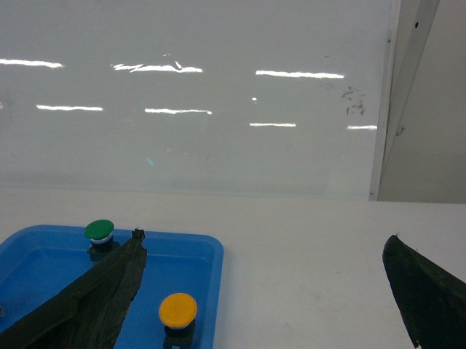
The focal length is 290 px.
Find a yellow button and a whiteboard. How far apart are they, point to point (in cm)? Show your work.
Yellow button: at (178, 308), depth ≈ 29.3 cm
Whiteboard: at (173, 96), depth ≈ 59.2 cm
Gap in the image plane ≈ 31.2 cm
Depth gap = 59.2 - 29.3 = 29.9 cm
Total distance = √(gap in the image plane² + depth gap²) = √(31.2² + 29.9²) = 43.2 cm
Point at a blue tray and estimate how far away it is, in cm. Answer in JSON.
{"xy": [42, 257], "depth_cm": 43.9}
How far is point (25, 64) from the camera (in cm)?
57.7
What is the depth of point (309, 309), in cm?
38.9
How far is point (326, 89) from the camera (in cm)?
60.0
